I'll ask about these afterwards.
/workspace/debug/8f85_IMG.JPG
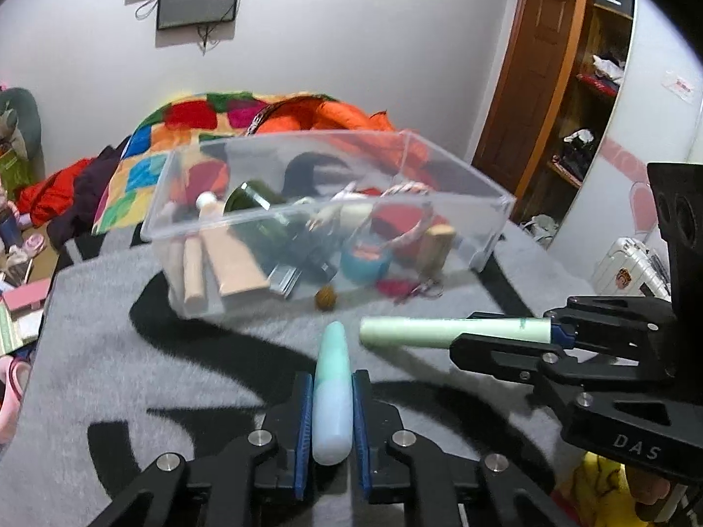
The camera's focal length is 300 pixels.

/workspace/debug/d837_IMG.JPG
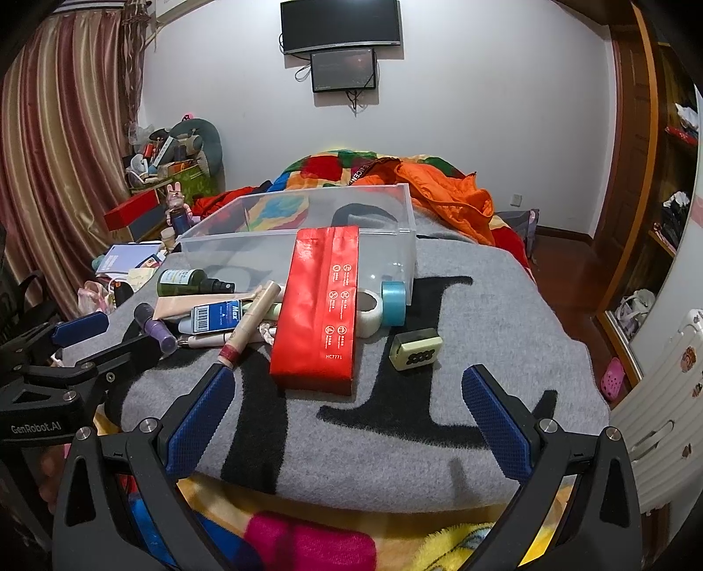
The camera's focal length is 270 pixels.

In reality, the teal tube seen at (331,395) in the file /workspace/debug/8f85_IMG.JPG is 1.5 centimetres wide.
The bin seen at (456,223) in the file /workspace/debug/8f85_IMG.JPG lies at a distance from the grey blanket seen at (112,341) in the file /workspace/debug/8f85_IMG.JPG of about 25.2 centimetres.
